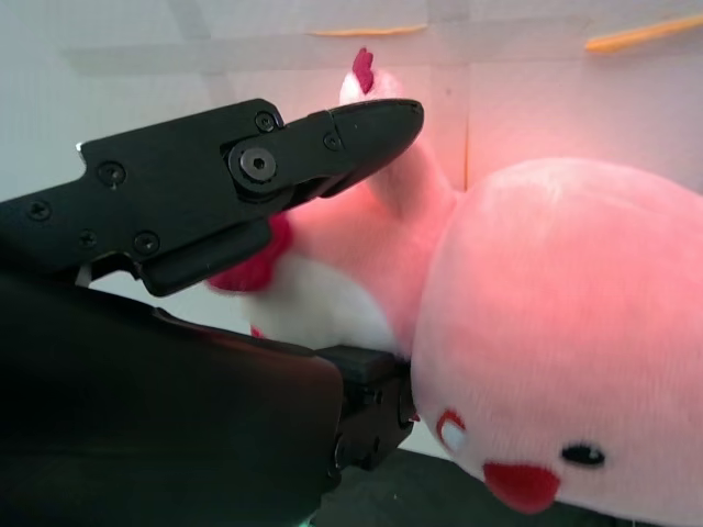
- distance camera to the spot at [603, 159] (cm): 14
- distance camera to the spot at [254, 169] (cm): 8
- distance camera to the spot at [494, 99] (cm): 14
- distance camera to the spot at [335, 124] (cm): 9
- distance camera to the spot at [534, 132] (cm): 14
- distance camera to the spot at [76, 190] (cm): 6
